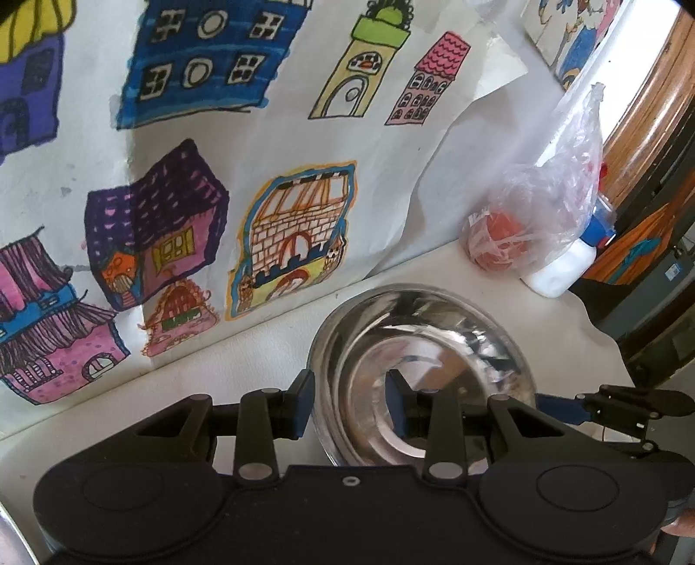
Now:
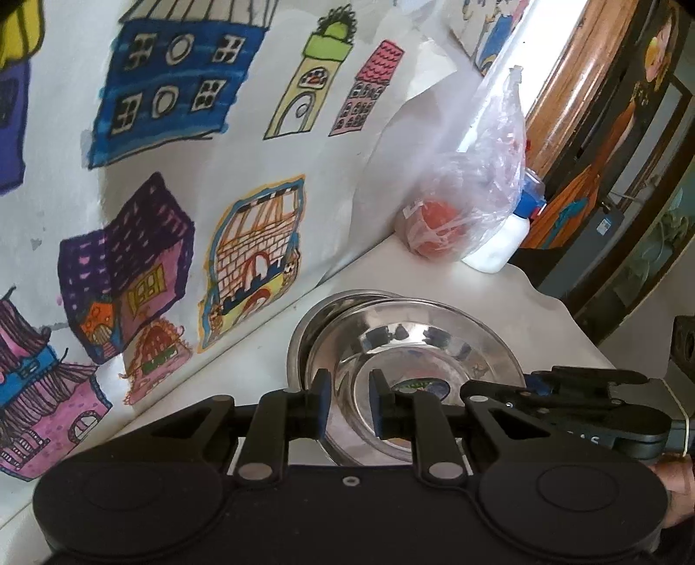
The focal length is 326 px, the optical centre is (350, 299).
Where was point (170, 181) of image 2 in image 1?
[204, 149]
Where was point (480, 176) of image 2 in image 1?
[550, 193]
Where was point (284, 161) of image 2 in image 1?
[332, 143]
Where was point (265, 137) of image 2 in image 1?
[310, 117]
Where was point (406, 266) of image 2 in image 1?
[463, 274]
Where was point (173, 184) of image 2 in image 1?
[206, 152]
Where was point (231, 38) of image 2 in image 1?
[269, 15]
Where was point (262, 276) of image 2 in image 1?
[301, 257]
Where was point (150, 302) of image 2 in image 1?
[177, 262]
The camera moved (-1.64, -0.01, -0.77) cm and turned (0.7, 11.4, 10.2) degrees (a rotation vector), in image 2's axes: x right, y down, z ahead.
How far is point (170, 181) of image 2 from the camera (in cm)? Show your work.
Same point in image 1: (204, 149)
Lens distortion: too large to triangulate
Depth by eye ≈ 8.9 cm
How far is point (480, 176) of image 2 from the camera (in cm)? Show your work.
Same point in image 1: (550, 193)
Lens distortion: too large to triangulate
Depth by eye ≈ 31.5 cm
